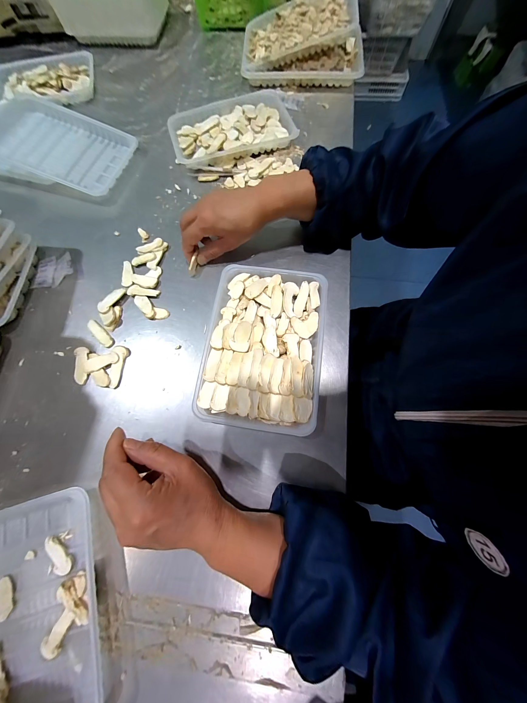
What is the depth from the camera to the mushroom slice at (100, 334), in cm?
34.8
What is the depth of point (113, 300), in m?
0.36
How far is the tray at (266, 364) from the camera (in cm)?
32.2
